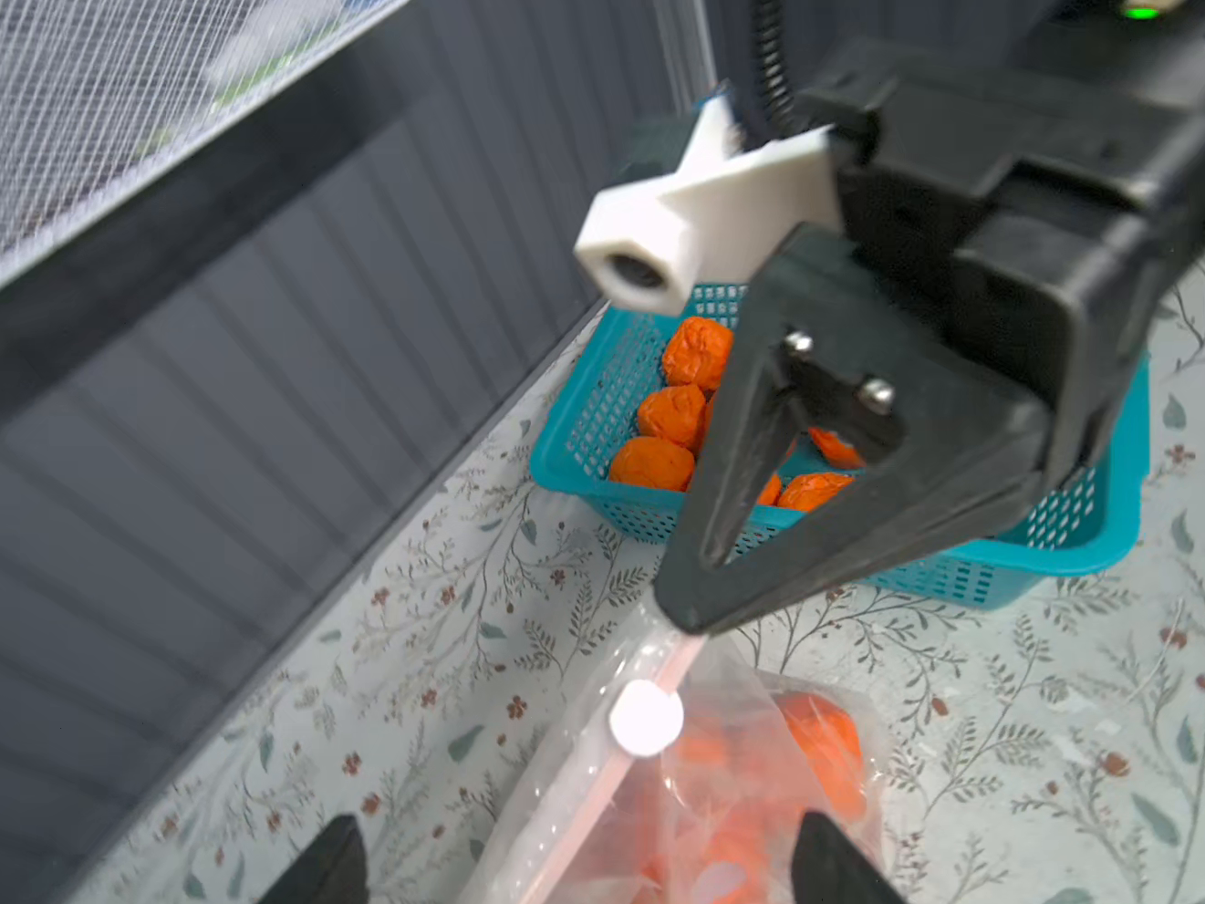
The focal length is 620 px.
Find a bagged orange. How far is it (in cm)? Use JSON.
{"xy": [699, 349], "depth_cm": 54.1}
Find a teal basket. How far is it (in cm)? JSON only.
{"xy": [1100, 502], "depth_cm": 30.5}
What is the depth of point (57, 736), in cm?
50.1
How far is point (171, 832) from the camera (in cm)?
50.7
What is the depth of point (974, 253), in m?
0.100
